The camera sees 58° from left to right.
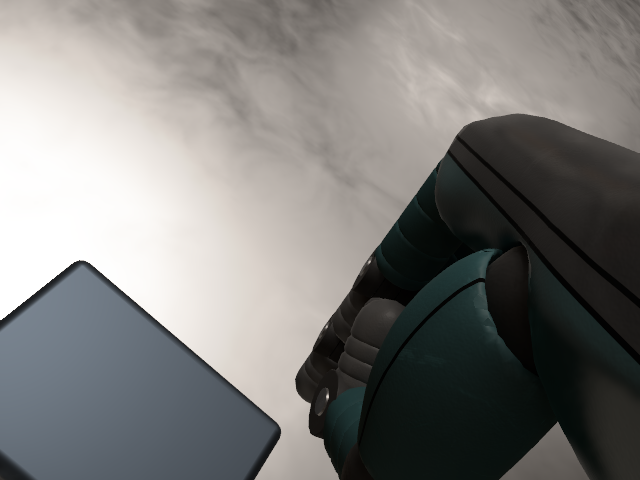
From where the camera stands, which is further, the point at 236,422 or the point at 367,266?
the point at 236,422

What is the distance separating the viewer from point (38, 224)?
313mm

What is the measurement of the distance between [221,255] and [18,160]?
12.6 centimetres

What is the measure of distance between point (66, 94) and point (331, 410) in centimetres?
31.1

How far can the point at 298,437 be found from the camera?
0.326 metres

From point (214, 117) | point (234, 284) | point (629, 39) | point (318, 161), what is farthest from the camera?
point (629, 39)

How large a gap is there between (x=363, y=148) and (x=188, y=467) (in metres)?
0.313

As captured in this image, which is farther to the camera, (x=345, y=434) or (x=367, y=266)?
(x=367, y=266)

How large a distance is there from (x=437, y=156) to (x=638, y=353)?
1.628 feet

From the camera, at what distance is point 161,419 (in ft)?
0.831

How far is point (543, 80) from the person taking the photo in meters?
0.761

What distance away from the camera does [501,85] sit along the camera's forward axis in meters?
0.690

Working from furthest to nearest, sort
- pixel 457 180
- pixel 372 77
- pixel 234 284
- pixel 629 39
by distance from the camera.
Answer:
pixel 629 39
pixel 372 77
pixel 234 284
pixel 457 180

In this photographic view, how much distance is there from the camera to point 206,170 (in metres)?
0.392

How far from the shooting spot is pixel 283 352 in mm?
349

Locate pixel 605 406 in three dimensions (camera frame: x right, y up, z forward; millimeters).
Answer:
(32, -18, 64)

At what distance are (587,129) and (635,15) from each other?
0.589 metres

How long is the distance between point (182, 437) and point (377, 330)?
150 millimetres

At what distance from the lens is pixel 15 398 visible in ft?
0.752

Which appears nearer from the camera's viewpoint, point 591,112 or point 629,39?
point 591,112

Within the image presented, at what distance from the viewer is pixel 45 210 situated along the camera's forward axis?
0.319m

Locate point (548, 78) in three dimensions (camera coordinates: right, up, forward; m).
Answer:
(0.303, 0.214, 0.773)

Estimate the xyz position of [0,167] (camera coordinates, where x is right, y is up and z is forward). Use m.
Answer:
(-0.175, 0.040, 0.319)
